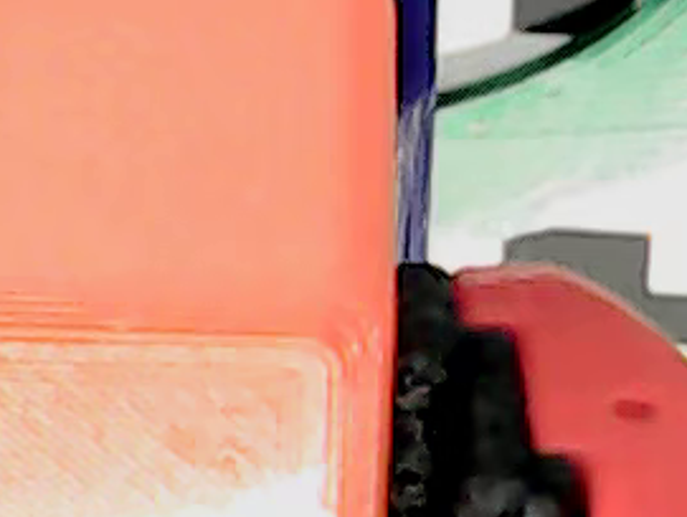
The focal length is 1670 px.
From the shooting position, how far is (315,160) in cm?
11.0

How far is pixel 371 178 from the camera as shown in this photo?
0.366 feet

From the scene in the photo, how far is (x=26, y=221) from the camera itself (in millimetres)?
105

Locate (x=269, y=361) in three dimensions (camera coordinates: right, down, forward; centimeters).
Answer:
(-0.5, 0.6, 10.3)

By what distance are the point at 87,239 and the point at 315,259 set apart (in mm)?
14

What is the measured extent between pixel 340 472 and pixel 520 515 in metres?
0.013

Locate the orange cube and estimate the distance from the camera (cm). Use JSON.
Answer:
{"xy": [39, 381], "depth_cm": 10.3}

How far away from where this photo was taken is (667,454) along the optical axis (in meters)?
0.105

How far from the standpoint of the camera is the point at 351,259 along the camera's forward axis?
4.17 inches

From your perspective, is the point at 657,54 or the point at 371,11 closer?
the point at 371,11

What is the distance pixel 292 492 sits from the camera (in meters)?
0.107

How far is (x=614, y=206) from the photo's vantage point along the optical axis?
21.9 cm

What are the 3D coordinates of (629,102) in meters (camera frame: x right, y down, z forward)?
(0.037, -0.020, 0.212)

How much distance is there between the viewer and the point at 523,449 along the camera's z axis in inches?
4.13

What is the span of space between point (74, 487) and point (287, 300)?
0.018 meters

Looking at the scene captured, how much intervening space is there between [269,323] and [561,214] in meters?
0.122

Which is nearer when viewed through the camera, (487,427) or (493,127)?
(487,427)

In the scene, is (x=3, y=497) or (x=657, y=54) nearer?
(x=3, y=497)
